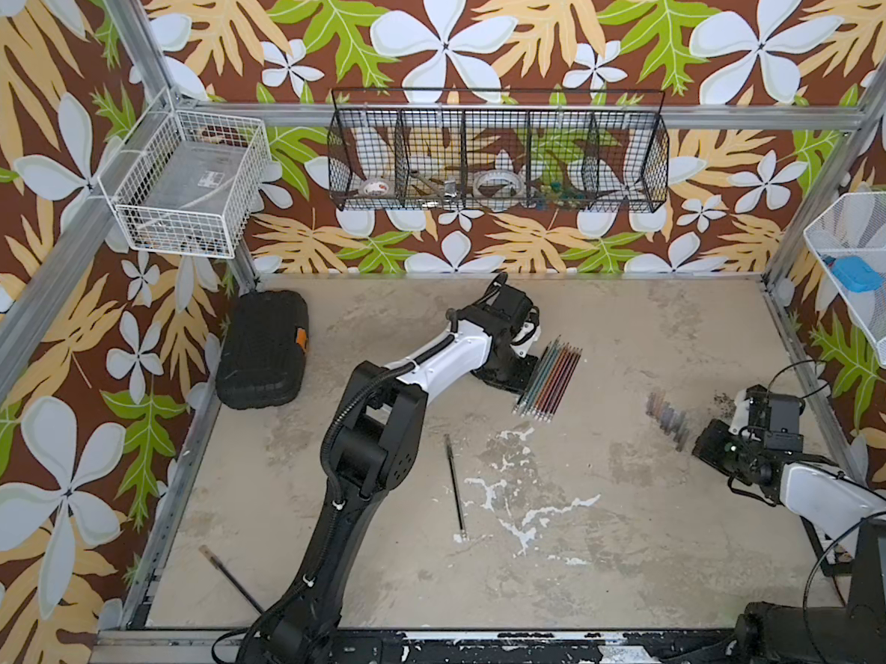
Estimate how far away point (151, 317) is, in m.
0.915
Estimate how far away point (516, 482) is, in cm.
93.0
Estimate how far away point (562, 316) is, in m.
1.169
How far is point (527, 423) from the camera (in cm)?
100.0
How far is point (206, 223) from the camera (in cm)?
77.9
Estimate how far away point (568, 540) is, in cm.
87.0
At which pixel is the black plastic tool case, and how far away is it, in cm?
(263, 354), 101.9 cm
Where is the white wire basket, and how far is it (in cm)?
(175, 203), 83.0 cm
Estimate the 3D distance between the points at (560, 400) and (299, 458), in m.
0.482
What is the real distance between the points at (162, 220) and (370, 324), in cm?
45.6
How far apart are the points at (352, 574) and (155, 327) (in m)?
0.524
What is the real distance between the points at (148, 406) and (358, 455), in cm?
50.6
